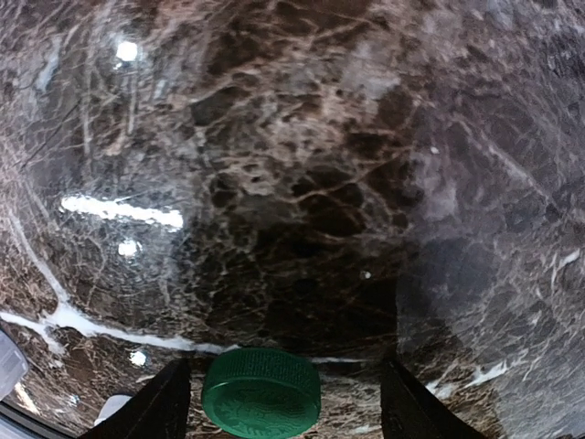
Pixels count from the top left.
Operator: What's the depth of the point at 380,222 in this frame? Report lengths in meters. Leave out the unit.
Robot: 0.074
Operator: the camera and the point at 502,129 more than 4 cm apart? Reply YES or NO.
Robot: YES
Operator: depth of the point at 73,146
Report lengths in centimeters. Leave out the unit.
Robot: 6.9
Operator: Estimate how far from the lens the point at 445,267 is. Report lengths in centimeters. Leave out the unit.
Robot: 7.9
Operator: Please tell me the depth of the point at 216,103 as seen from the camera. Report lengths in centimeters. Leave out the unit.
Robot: 6.5
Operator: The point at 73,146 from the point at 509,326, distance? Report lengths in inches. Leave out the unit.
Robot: 5.9
